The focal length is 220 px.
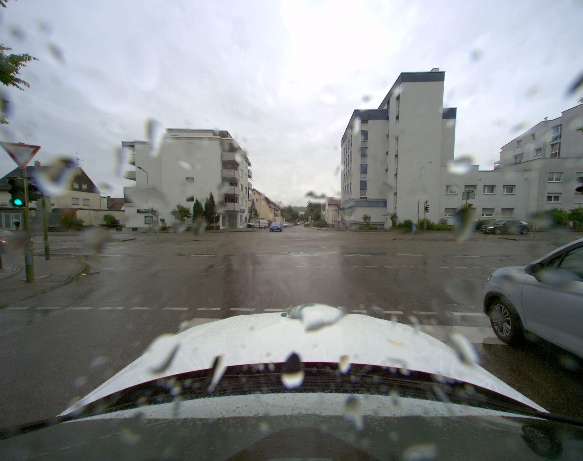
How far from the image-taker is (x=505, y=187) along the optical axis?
103 feet

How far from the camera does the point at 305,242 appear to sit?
1812 cm

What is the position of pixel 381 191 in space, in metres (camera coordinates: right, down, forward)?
(14.45, -6.30, 36.63)

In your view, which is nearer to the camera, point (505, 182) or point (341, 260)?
point (341, 260)

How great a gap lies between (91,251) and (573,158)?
178ft

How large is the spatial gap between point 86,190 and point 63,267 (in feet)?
139

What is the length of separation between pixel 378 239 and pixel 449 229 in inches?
589

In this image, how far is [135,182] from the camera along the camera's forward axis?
37400 millimetres

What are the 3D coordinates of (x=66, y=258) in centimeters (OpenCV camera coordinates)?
(-1243, 157, 1184)

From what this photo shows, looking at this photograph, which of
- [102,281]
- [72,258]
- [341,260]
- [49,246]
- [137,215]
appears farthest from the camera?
[137,215]

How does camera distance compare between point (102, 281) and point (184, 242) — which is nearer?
point (102, 281)

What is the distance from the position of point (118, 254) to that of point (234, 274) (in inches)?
436

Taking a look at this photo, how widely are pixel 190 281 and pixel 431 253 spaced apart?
1278 cm

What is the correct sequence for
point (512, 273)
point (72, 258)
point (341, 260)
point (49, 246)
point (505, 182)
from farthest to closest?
point (505, 182) > point (49, 246) > point (72, 258) > point (341, 260) > point (512, 273)

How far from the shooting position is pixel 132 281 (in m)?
6.88

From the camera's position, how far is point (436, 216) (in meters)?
31.3

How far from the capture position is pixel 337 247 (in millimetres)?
15076

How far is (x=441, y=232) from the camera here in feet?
85.7

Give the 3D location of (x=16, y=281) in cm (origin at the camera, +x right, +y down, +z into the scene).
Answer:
(-875, 161, 683)

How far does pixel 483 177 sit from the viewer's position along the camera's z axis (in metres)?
31.1

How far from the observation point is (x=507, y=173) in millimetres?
30896

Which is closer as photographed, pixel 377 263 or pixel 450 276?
pixel 450 276

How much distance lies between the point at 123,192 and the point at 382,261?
4441 centimetres
